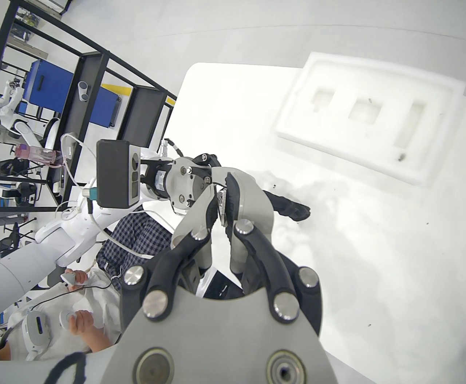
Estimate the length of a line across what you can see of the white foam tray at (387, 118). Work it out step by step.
Physical span ≈ 21.0 cm
Opposite edges: (352, 161), (388, 63)
Apparent span = √((388 - 352)² + (161 - 63)²) = 104 px
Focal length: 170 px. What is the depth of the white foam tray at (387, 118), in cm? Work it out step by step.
Distance = focal length · physical span / apparent span = 170 · 21.0 / 104 = 34.3 cm
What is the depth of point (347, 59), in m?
0.351
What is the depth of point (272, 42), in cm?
114.0
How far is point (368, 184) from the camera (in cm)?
35.1
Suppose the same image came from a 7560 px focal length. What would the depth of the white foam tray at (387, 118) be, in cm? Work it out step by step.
Distance = focal length · physical span / apparent span = 7560 · 21.0 / 104 = 1526.5 cm
